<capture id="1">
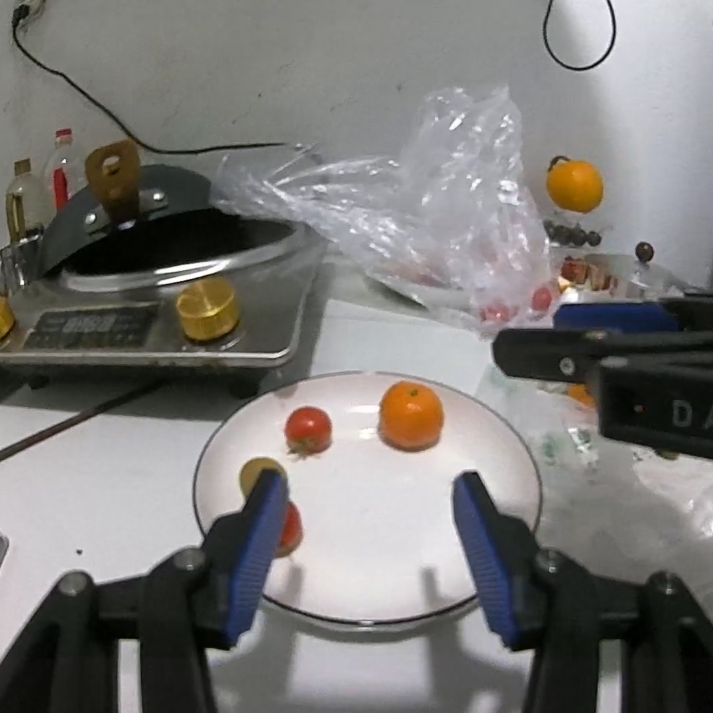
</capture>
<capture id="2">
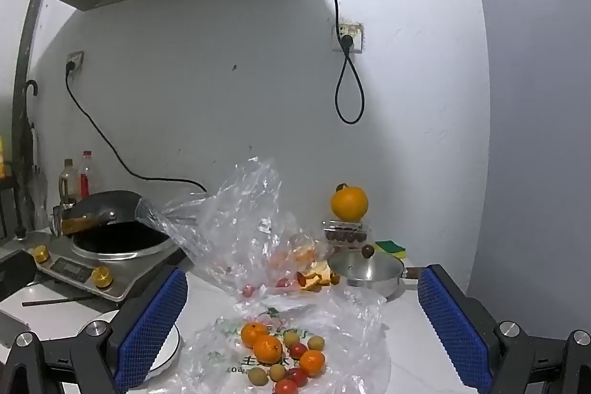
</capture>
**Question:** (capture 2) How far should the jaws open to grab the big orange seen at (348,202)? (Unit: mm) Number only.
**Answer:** 98

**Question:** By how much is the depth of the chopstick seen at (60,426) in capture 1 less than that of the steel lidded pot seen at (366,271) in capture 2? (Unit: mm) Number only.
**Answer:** 359

